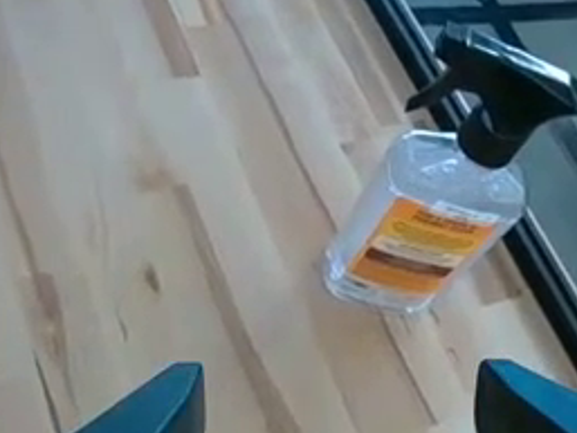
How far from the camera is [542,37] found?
2.211 metres

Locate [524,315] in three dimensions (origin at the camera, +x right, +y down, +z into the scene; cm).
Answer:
(17.9, 7.5, 55.0)

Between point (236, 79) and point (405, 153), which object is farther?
point (236, 79)

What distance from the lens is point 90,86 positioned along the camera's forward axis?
562 mm

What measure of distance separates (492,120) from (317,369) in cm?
20.3

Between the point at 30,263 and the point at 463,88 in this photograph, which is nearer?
the point at 463,88

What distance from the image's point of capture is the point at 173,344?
1.522 ft

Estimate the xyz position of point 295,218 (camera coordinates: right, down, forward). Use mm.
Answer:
(5, 3, 543)

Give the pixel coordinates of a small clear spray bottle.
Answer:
(441, 214)

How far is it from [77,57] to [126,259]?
18.2cm

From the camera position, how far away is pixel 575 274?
1.729 m

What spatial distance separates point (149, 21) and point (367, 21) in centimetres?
19.9

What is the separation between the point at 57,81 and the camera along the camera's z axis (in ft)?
1.823

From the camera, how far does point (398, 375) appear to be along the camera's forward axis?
493 millimetres

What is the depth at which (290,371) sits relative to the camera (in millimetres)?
474

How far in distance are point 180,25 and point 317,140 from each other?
152mm

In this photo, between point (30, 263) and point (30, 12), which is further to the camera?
point (30, 12)

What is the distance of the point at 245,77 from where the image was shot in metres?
0.609
